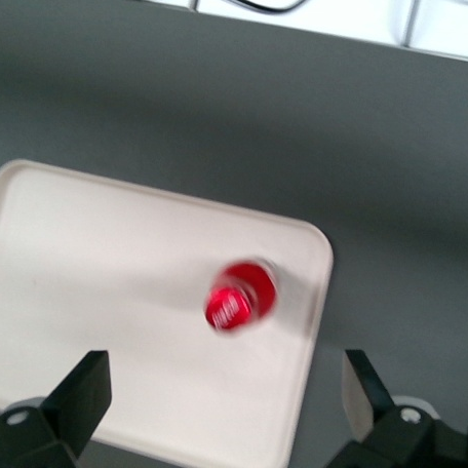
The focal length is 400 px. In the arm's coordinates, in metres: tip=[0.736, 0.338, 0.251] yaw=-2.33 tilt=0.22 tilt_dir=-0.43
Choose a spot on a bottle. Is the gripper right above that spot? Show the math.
Bottle: at (243, 290)
Going straight down, the gripper lands at: (246, 313)
Error right in the picture ≈ -0.002 m
Error up in the picture ≈ 0.015 m
Picture right, in the arm's axes = (cos(yaw), sin(yaw)) = (cos(-2.33), sin(-2.33)) = (-0.688, -0.725)
Picture up, in the arm's axes = (-sin(yaw), cos(yaw)) = (0.725, -0.688)
Move = error right × picture right + error up × picture up = -0.002 × (-0.688, -0.725) + 0.015 × (0.725, -0.688) = (0.012, -0.009) m
Goal = tip + move = (0.736, 0.338) + (0.012, -0.009) = (0.748, 0.329) m
Distance to move = √(0.012² + (-0.009)²) = 0.015 m
Lined up (within 0.02 m)? 0.015 < 0.02, so yes
